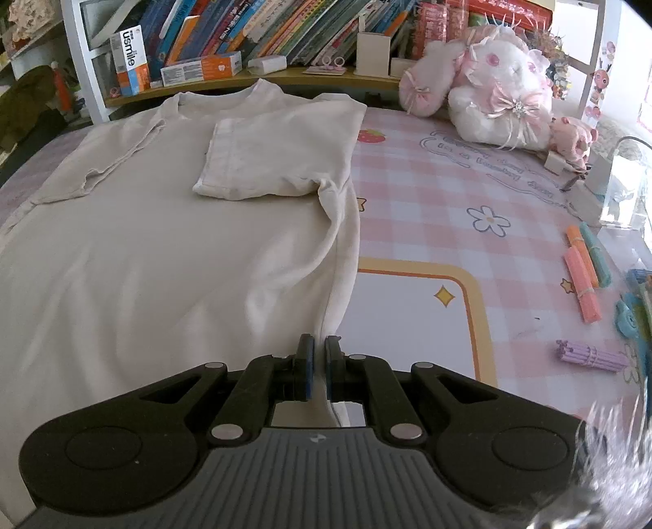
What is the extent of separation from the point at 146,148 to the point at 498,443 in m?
0.451

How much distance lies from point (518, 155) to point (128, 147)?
1.812 feet

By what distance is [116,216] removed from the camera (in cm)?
25.5

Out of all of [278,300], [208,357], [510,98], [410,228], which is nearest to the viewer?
[208,357]

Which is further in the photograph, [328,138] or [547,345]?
[328,138]

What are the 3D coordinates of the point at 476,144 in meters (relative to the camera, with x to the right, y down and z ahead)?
(0.215, -0.169, 0.339)

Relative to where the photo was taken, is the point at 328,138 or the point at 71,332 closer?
the point at 71,332

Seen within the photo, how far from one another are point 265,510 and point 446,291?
18.8cm

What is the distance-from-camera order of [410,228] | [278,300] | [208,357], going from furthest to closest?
1. [410,228]
2. [278,300]
3. [208,357]

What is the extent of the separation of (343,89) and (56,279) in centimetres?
47.1

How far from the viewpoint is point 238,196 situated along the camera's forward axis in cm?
25.4

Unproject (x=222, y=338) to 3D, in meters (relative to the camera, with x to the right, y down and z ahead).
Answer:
(-0.053, 0.039, 0.168)

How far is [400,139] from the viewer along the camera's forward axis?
33.6 cm

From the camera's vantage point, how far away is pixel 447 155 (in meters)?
0.316

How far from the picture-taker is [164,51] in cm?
43.3

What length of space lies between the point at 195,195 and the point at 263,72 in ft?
0.982

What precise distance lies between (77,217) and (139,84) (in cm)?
36.5

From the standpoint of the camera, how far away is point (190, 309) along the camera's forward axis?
0.183 metres

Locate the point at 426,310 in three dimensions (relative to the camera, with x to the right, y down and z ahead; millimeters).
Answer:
(72, 25, 186)

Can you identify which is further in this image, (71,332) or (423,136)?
(423,136)

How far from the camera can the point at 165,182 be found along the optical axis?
0.286 metres

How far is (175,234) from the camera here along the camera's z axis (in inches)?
9.11

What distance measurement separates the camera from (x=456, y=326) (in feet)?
0.582
